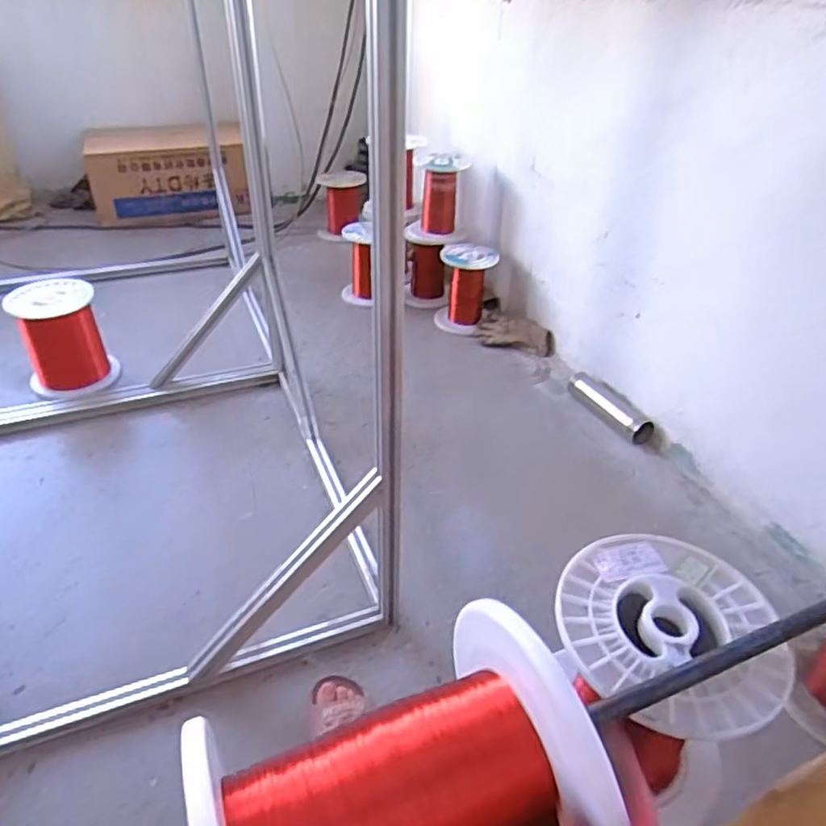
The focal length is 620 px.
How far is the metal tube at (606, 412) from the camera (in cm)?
152.3
